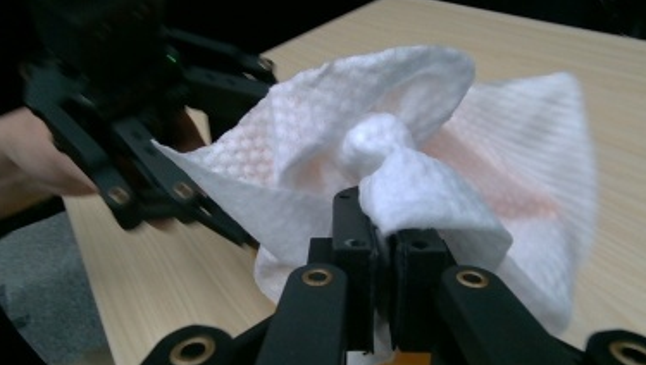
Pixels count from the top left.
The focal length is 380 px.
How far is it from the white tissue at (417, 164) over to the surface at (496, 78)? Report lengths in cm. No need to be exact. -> The Euclidean distance from the white tissue at (417, 164) to the surface at (496, 78) measures 39 cm.
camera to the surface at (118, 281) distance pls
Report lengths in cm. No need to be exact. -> Seen from the camera, the surface at (118, 281) lies at a depth of 30 cm.
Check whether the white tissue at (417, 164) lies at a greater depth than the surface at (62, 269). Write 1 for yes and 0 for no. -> 0
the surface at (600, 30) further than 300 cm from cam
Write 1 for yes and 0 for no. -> 0
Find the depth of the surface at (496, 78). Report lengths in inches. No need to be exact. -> Relative to the camera, the surface at (496, 78) sits at a depth of 16 in.
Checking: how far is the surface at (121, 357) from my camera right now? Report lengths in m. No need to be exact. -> The range from the camera to the surface at (121, 357) is 0.25 m.
